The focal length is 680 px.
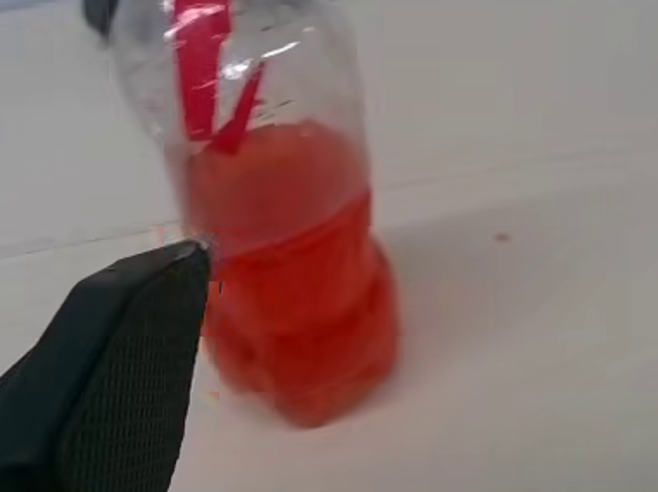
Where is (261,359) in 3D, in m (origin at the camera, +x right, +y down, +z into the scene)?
(-0.018, 0.030, 0.186)

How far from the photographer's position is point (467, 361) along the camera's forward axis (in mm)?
203

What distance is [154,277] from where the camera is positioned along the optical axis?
0.084 m

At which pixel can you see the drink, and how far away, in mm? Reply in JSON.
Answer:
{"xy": [291, 268], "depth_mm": 165}

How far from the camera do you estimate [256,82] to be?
0.458ft

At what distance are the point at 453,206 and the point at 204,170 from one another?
5.21 inches

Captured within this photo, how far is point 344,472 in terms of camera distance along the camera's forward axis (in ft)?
0.604

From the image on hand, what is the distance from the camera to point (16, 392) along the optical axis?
0.214ft

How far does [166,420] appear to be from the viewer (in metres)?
0.085

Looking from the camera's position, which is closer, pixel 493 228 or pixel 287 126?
pixel 287 126

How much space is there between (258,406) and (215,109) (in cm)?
10.1

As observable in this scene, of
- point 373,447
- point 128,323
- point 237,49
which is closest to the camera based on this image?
point 128,323

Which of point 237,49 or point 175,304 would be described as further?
point 237,49

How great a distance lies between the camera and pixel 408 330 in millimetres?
216

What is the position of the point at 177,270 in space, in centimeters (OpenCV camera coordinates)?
(-2.0, 0.3, 9.1)

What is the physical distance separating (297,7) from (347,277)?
68mm

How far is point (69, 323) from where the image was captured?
0.239ft

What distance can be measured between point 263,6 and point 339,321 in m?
0.083
